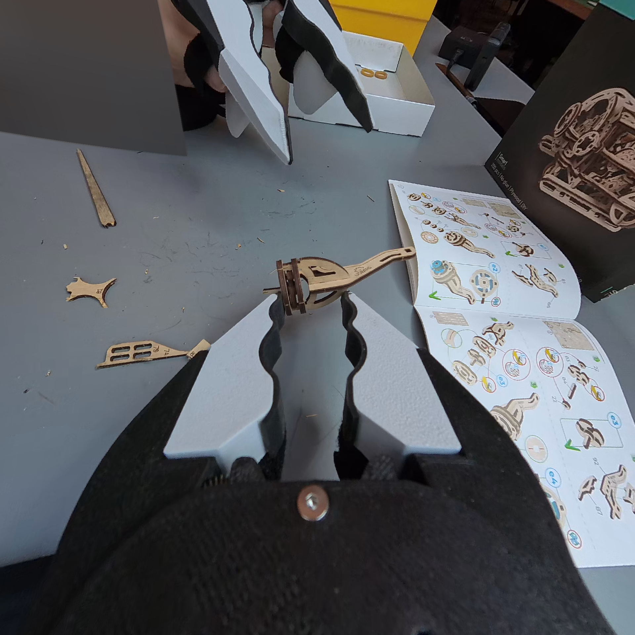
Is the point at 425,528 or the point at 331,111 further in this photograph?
the point at 331,111

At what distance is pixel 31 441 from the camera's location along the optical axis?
0.419 feet

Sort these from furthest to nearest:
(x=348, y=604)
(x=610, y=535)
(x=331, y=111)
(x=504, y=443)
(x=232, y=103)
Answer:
(x=331, y=111), (x=232, y=103), (x=610, y=535), (x=504, y=443), (x=348, y=604)

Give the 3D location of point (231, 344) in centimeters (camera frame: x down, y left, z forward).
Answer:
(1.0, 3.1, 9.6)

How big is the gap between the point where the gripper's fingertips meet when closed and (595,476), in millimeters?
200

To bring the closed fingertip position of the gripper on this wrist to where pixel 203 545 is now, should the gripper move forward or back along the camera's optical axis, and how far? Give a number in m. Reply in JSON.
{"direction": "back", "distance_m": 0.108}

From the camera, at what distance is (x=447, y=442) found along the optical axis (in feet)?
0.212

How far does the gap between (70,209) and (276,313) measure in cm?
19.7

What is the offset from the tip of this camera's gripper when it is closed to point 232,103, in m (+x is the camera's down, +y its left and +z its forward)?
(-0.138, 0.059, 0.035)

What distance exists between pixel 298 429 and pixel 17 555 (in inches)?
4.88

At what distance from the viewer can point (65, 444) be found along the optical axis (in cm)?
13.0

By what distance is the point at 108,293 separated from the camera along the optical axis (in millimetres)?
170

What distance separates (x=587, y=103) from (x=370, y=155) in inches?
7.10

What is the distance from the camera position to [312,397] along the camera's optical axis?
0.522 ft

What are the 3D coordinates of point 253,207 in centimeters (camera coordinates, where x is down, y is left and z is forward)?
(-9.4, 5.5, 22.8)

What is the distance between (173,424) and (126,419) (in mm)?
97

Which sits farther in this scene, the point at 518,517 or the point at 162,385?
the point at 162,385

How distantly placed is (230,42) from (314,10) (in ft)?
0.267

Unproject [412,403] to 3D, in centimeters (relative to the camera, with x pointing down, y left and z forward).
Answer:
(2.4, -2.6, 7.4)

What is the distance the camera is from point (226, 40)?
150mm

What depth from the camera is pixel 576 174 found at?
230mm

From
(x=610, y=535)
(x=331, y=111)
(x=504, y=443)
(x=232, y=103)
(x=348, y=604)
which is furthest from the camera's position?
(x=331, y=111)

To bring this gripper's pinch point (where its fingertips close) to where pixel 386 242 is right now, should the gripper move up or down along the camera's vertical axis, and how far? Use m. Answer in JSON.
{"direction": "up", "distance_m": 0.052}

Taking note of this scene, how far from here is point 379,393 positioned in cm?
7.7

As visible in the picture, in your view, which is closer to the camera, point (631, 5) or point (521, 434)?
point (521, 434)

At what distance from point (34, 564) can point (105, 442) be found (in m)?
0.045

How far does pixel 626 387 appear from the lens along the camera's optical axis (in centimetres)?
19.7
